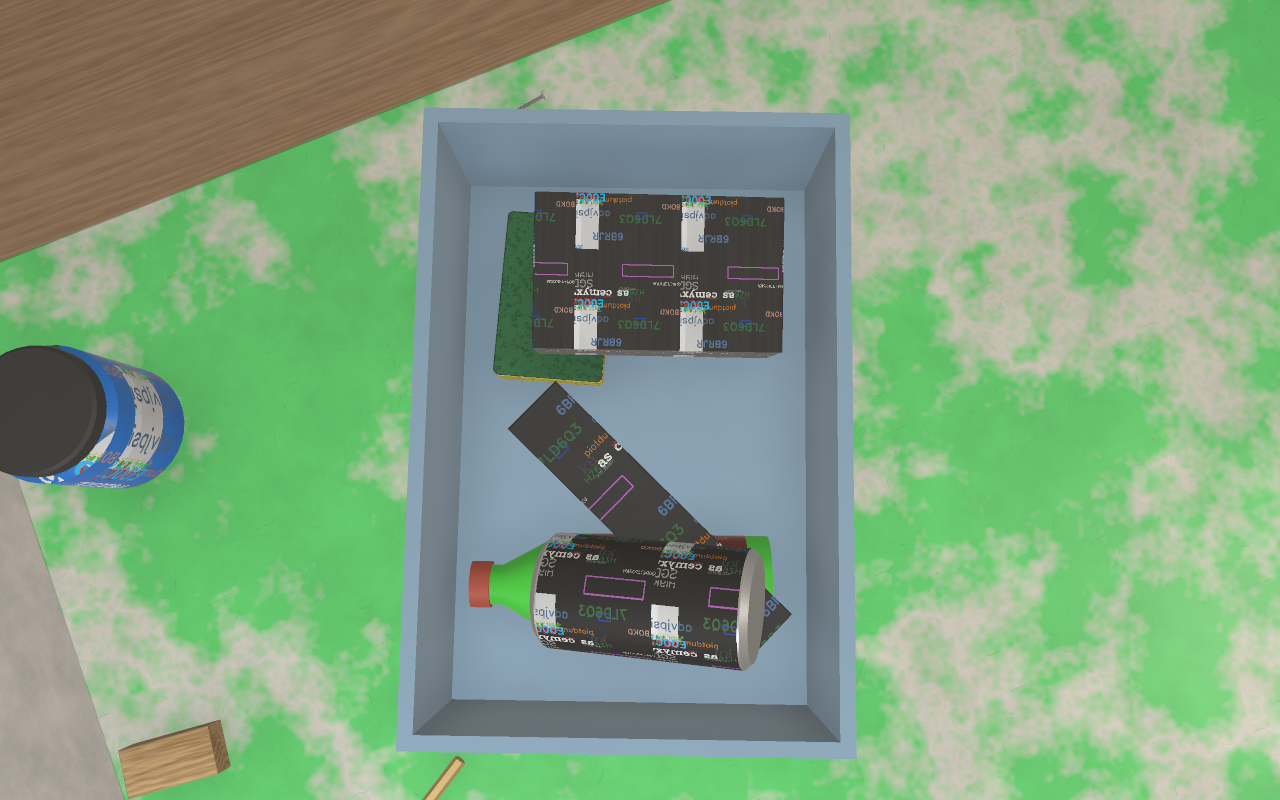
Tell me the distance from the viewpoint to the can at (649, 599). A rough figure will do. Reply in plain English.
53 centimeters, roughly.
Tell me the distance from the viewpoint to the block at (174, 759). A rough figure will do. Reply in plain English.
66 centimeters, roughly.
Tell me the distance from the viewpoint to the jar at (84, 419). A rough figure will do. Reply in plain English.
60 centimeters, roughly.
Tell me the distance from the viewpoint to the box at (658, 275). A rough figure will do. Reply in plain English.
63 centimeters, roughly.
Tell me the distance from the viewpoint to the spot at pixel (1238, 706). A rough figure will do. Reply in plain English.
68 centimeters, roughly.
